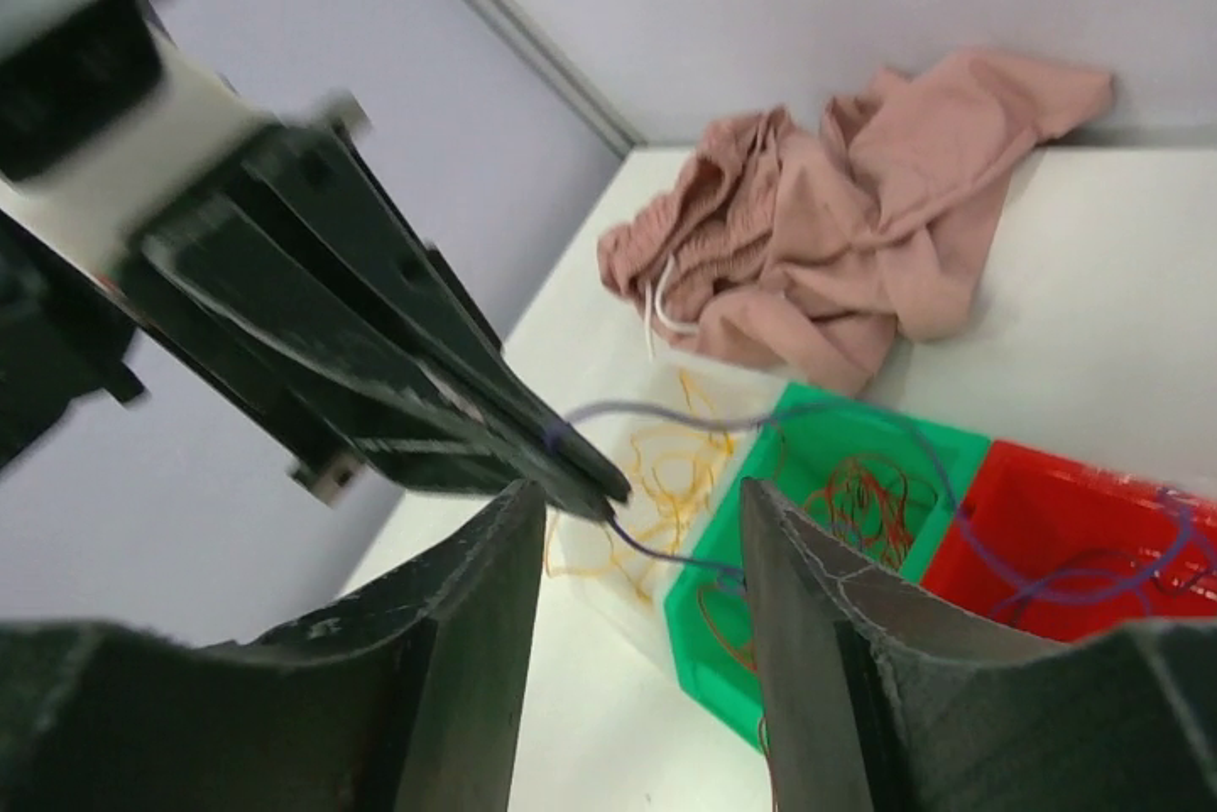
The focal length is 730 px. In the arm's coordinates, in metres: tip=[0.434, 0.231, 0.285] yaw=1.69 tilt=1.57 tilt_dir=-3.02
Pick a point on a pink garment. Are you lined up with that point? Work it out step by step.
Pink garment: at (820, 229)
Where the gripper would land if lowered straight down: (1028, 756)
Offset right in the image ≈ -0.018 m
Offset up in the image ≈ 0.326 m
Image right, in the arm's axes = (cos(yaw), sin(yaw)) = (cos(1.69), sin(1.69)) = (-0.119, 0.993)
Image up, in the arm's axes = (-sin(yaw), cos(yaw)) = (-0.993, -0.119)
Move = offset right * image right + offset up * image up = -0.018 * (-0.119, 0.993) + 0.326 * (-0.993, -0.119) = (-0.322, -0.057) m
Goal = tip + move = (0.434, 0.231) + (-0.322, -0.057) = (0.112, 0.174) m
Distance to move = sqrt((-0.322)^2 + (-0.057)^2) = 0.327 m
Lined up (within 0.02 m)? 0.327 >= 0.02, so no
